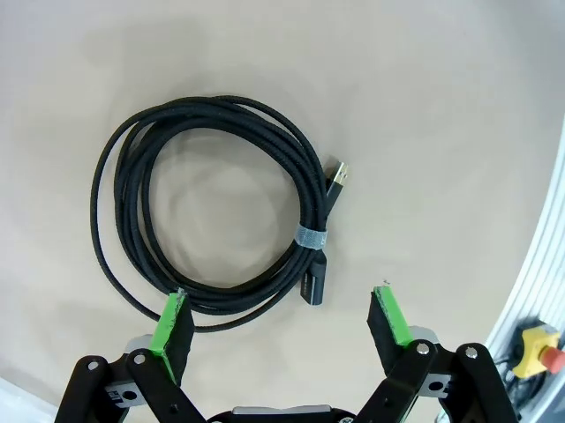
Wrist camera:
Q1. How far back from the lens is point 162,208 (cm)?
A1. It's roughly 19.3 centimetres from the lens.

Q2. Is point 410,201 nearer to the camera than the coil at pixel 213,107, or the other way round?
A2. Pretty sure it's the coil at pixel 213,107.

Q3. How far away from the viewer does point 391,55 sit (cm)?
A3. Looks like 17.5 centimetres.

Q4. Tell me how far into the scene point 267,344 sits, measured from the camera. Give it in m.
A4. Depth: 0.221 metres.

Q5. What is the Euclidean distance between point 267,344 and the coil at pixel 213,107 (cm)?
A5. Close to 16.4 centimetres.

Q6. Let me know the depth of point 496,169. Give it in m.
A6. The depth is 0.196 metres.

